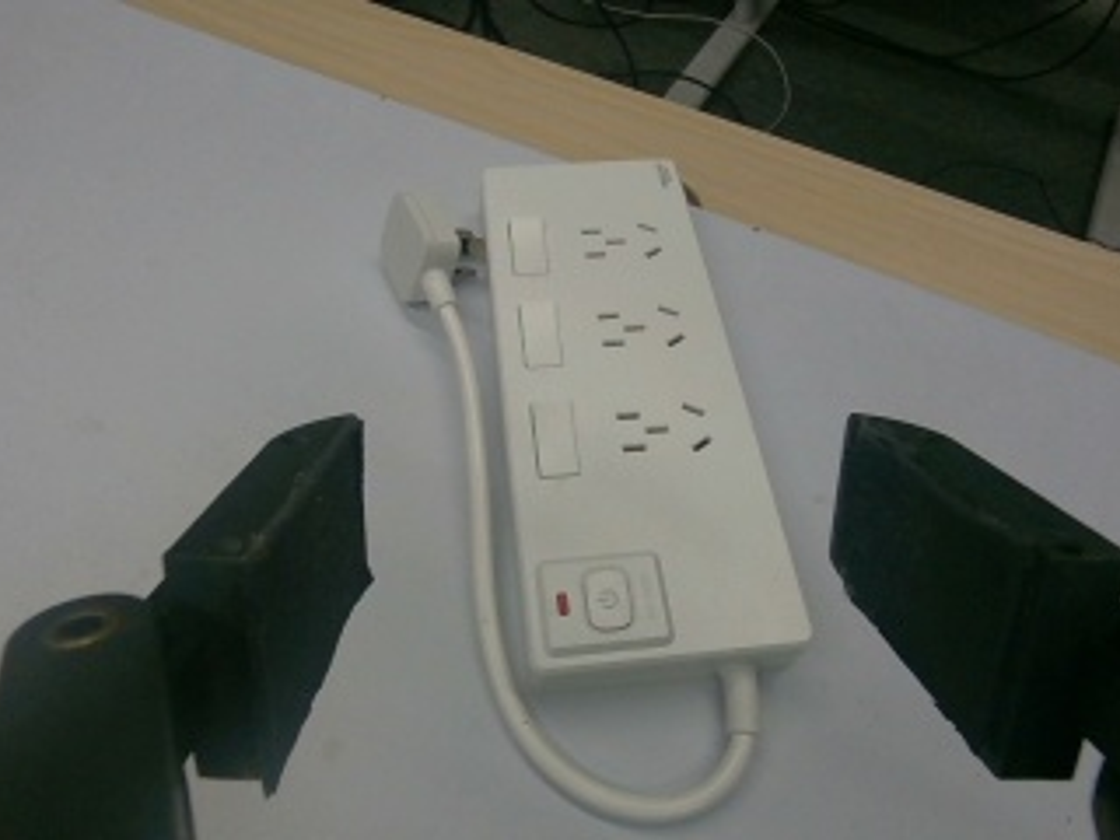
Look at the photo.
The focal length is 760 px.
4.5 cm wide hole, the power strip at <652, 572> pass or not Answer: nope
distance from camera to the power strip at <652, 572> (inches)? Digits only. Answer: 9.2
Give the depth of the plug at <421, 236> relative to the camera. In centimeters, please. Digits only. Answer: 29.2
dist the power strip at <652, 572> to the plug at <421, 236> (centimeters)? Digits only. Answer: 15.3
